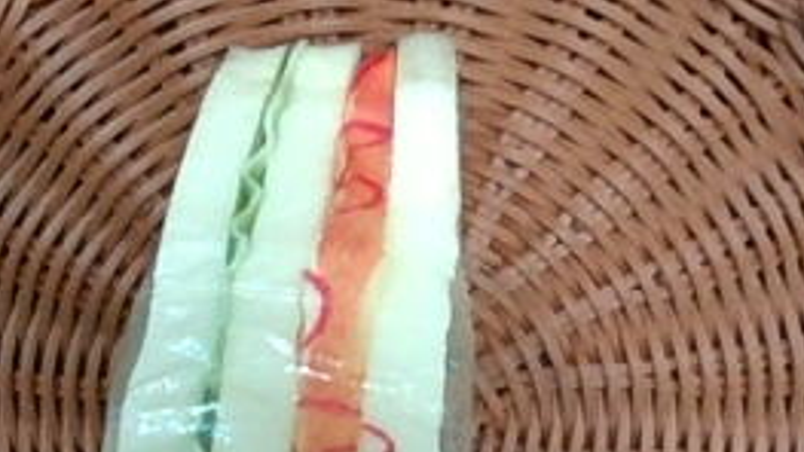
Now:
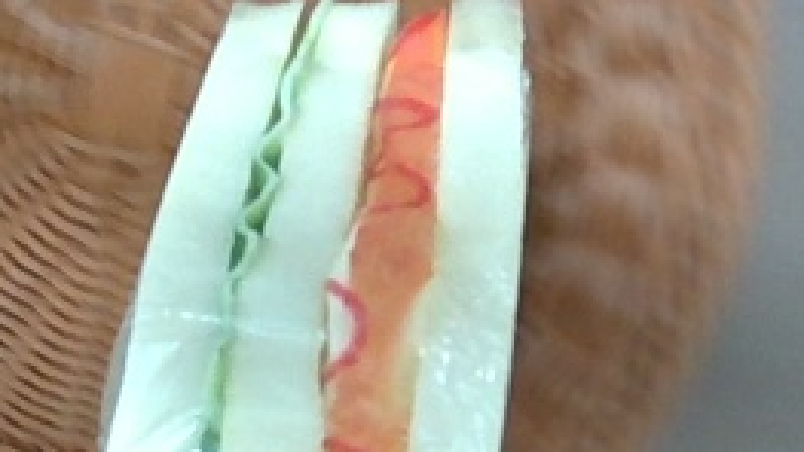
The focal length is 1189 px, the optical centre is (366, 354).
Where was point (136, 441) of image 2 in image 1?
moved
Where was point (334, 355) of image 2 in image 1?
moved
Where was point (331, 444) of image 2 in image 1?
moved
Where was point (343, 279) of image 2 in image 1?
moved
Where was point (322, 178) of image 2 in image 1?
moved
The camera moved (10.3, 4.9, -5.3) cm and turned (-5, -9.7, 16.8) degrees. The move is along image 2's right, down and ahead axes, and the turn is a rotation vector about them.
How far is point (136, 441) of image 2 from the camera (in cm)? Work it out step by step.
Same point in image 1: it moved, so can't triangulate
Depth by eye ≈ 13.8 cm
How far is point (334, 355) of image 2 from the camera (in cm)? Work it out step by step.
Same point in image 1: it moved, so can't triangulate
Depth by eye ≈ 14.2 cm
